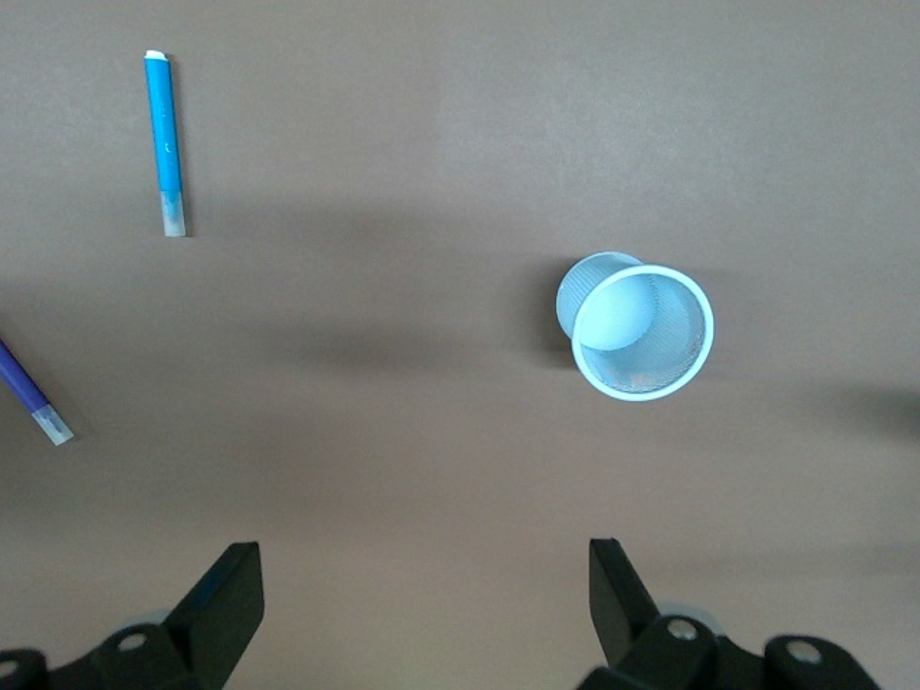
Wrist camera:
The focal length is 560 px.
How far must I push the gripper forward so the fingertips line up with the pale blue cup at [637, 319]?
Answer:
The pale blue cup at [637, 319]: 11.2 inches.
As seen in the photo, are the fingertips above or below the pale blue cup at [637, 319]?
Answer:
In the photo, the fingertips are below the pale blue cup at [637, 319].
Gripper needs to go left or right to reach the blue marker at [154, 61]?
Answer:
I'd say left.
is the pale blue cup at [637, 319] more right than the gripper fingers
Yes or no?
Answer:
yes
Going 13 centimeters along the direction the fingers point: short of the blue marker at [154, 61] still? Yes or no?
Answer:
yes
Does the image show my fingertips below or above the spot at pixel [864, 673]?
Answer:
The fingertips appear above the spot at pixel [864, 673] in the image.
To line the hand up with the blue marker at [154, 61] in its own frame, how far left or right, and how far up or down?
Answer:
Move 8.2 inches to the left and 9.3 inches up.
